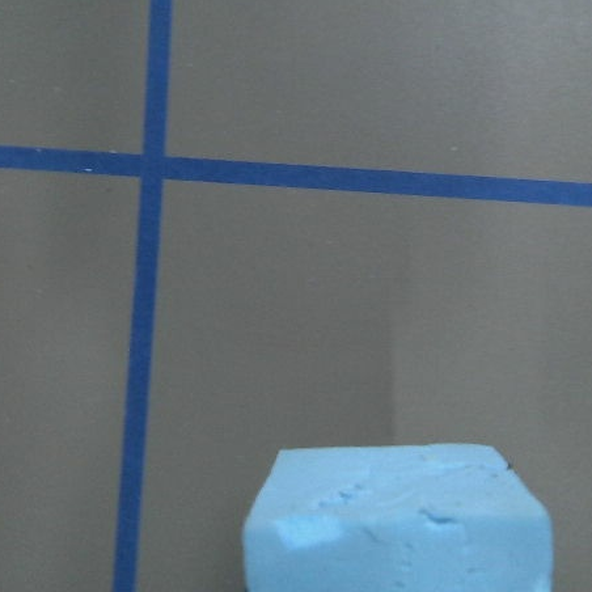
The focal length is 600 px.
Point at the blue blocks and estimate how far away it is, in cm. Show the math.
Position in the image: (400, 519)
Opposite edges: (246, 518), (549, 518)
Size in the image = 549 − 246 = 303 px
Physical size ≈ 7.8 cm
Distance from the camera = focal length × physical size / size in the image = 600 × 7.8 / 303 = 15.4 cm
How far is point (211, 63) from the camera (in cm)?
26.4
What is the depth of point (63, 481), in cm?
26.0
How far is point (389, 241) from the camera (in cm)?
26.0
